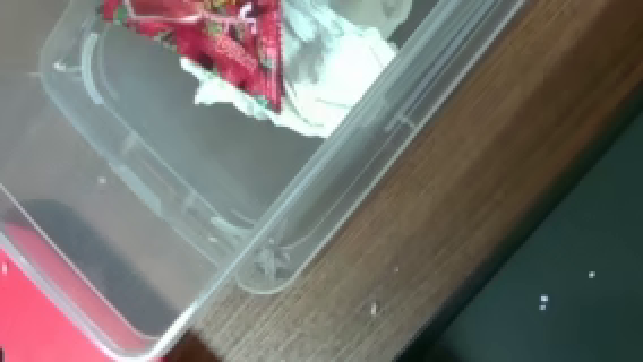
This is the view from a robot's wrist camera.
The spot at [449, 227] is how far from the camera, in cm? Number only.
34.2
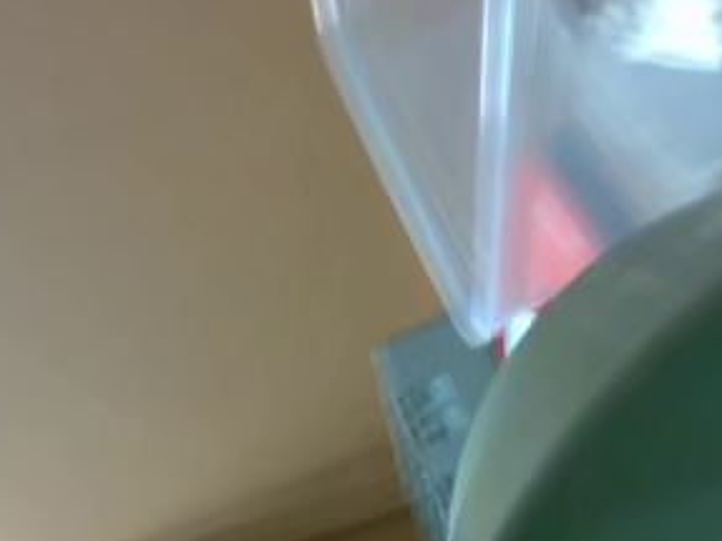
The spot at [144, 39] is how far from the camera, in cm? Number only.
62.2
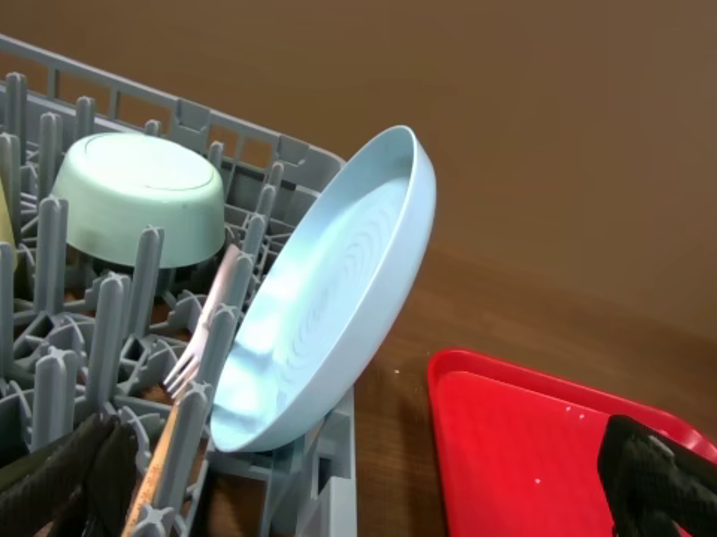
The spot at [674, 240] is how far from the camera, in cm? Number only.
63.1
